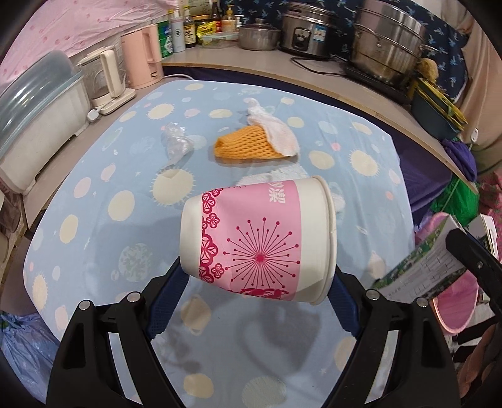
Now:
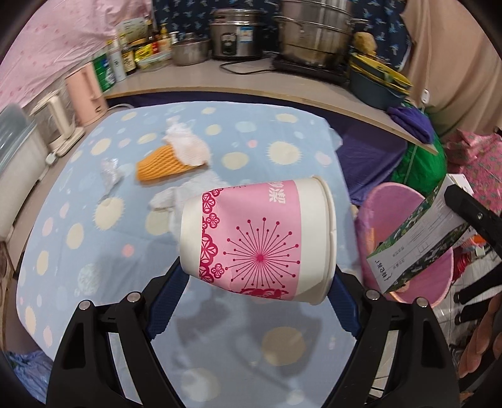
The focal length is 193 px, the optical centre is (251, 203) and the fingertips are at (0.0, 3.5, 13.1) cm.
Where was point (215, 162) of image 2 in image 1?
[302, 156]
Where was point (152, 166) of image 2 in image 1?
[241, 145]
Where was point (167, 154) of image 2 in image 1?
[258, 136]
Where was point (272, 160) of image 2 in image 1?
[354, 168]
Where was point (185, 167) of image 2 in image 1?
[275, 155]
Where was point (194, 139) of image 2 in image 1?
[283, 127]
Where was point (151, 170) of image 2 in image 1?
[238, 148]
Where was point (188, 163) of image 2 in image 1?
[280, 151]
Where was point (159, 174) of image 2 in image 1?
[245, 155]
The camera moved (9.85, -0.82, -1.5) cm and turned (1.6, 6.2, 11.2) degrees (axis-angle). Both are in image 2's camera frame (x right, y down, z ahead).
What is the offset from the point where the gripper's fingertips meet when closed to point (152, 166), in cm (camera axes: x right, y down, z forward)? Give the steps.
Match in image 1: (241, 145)
Lens distortion: too large to triangulate
Depth by eye ≈ 27.3 cm
Right of the camera ≈ -15.6 cm
Down from the camera ≈ -5.9 cm
From the fingertips = (right, down, depth) - fingertips = (-15.6, -5.9, 27.3) - (0.0, 3.5, 13.1) = (-15.6, -9.4, 14.2) cm
Between the fingers? no
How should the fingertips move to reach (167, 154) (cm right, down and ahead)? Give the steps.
Match in image 1: (258, 136)
Lens distortion: too large to triangulate
Depth by eye ≈ 28.4 cm
Right of the camera ≈ -13.6 cm
Down from the camera ≈ -7.9 cm
From the fingertips = (right, down, depth) - fingertips = (-13.6, -7.9, 28.4) - (0.0, 3.5, 13.1) = (-13.6, -11.4, 15.3) cm
Between the fingers? no
